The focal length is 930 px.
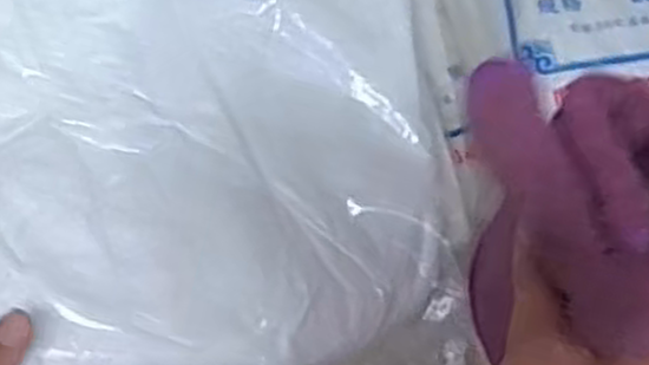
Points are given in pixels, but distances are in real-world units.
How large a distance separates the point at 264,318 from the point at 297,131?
0.093 metres

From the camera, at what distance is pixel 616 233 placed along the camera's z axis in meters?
0.318

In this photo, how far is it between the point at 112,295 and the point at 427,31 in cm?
24.6

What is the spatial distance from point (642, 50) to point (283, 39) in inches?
6.85

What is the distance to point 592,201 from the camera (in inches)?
12.81

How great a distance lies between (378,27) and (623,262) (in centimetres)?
21.1

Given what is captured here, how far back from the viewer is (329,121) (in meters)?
0.463

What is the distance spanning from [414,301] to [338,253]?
0.139 feet

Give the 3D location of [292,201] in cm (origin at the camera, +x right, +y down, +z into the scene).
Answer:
(-1.6, 0.9, 45.1)

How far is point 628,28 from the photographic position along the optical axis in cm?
48.2

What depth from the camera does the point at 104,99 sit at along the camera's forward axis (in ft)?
1.499

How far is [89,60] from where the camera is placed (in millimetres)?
462

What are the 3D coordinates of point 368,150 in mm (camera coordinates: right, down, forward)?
(21, -16, 462)

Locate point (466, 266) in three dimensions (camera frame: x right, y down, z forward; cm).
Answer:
(6.9, 4.1, 48.1)

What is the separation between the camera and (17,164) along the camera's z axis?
0.437 meters

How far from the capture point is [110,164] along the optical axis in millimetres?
445

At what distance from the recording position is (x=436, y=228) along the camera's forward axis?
1.495 feet
